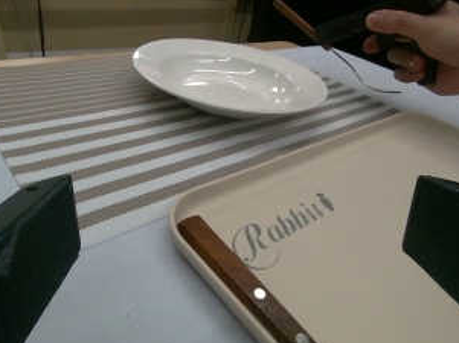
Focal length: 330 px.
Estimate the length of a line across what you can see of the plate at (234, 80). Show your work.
Actual span ≈ 19.7 cm
Edge pixels: (134, 65), (324, 94)
Span in the image = √((324 − 134)² + (94 − 65)²) = 192 px
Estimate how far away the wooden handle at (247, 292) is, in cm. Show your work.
Actual span ≈ 1.4 cm
Edge pixels: (239, 300), (259, 282)
Span in the image = √((259 − 239)² + (300 − 282)²) = 27 px
Depth = focal length × actual span / span in the image = 330 × 1.4 / 27 = 17.1 cm
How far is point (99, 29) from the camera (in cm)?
150.1
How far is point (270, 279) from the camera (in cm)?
18.5
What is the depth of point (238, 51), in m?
0.441
